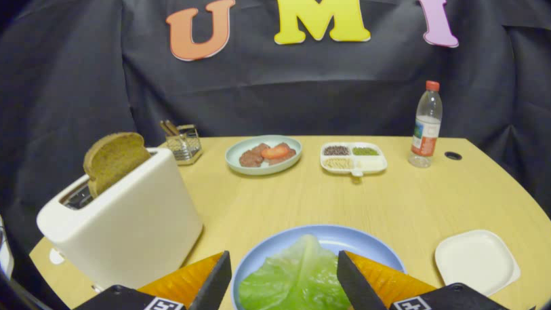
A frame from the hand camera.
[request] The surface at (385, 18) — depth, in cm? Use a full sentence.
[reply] The surface at (385, 18) lies at roughly 57.3 centimetres from the camera.
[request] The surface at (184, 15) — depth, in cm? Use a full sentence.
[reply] The surface at (184, 15) lies at roughly 69.0 centimetres from the camera.
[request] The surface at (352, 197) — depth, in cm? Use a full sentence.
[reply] The surface at (352, 197) lies at roughly 39.7 centimetres from the camera.
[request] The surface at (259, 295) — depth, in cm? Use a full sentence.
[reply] The surface at (259, 295) lies at roughly 19.3 centimetres from the camera.
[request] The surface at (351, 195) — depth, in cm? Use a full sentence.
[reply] The surface at (351, 195) lies at roughly 40.2 centimetres from the camera.
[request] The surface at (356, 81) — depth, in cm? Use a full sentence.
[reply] The surface at (356, 81) lies at roughly 71.5 centimetres from the camera.
